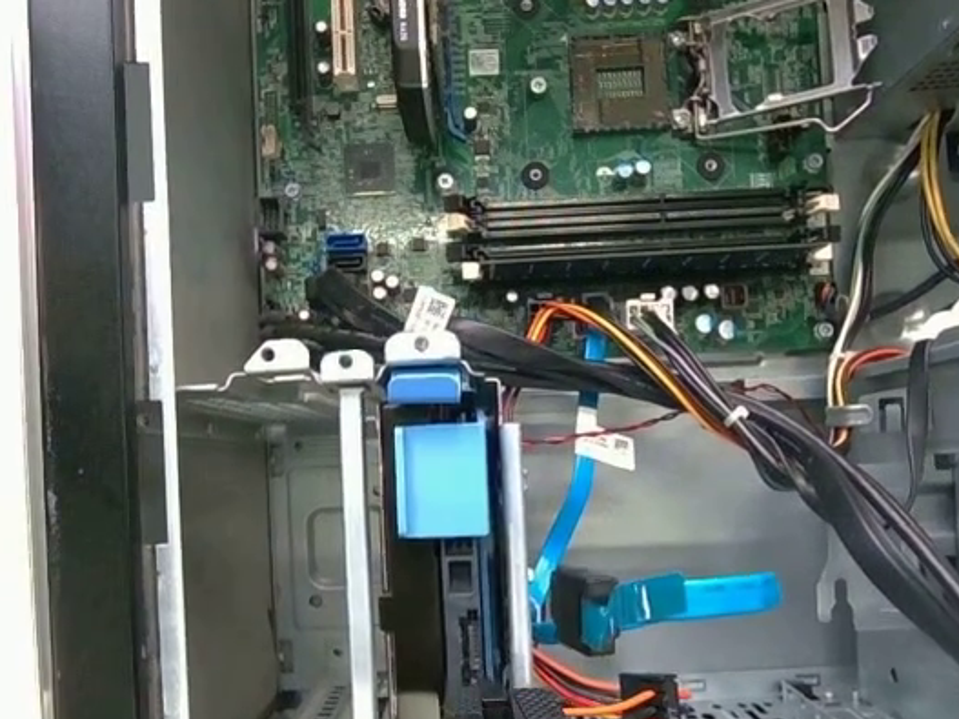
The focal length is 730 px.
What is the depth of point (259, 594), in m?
0.298
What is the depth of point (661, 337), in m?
0.269
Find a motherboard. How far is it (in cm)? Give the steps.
Pixel: (494, 153)
Endpoints: (259, 175), (827, 175)
Size in the image = 827 - 259 = 568 px
Actual size: about 24.5 cm
Distance = focal length * actual size / size in the image = 730 * 24.5 / 568 = 31.5 cm
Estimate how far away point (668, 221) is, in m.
0.299
